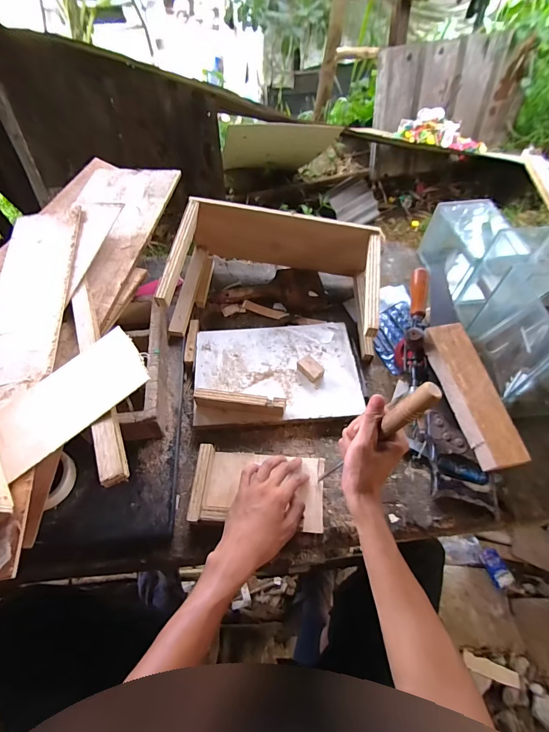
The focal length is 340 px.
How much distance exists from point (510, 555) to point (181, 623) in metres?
1.249

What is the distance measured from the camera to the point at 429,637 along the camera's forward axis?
0.342 m

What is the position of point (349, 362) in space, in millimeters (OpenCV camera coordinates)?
(134, -6, 613)

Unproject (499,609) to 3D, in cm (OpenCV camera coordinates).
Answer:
(68.6, 74.2, 105.2)

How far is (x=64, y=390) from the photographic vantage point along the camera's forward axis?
0.456 meters

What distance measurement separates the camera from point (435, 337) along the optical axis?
577mm

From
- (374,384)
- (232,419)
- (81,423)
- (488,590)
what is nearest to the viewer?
(81,423)

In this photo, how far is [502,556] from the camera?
1.173 meters

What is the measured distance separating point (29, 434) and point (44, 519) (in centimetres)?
12.1

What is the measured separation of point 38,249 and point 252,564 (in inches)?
24.22

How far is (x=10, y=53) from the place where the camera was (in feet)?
5.188

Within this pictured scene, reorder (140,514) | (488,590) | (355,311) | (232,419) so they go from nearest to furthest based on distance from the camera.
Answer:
(140,514) → (232,419) → (355,311) → (488,590)

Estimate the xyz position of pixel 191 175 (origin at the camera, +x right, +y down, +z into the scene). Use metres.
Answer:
(-0.513, -1.173, 2.121)

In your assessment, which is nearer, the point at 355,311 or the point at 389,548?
the point at 389,548

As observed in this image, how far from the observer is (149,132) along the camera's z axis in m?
2.022

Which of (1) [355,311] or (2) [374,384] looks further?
(1) [355,311]

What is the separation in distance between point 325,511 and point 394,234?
2.309m

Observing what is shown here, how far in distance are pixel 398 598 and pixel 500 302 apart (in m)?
0.476

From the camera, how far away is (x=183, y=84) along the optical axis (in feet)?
5.810

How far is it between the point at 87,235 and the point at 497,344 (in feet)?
2.447

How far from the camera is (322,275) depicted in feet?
2.547

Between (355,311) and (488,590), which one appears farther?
(488,590)

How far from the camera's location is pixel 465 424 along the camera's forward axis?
20.79 inches
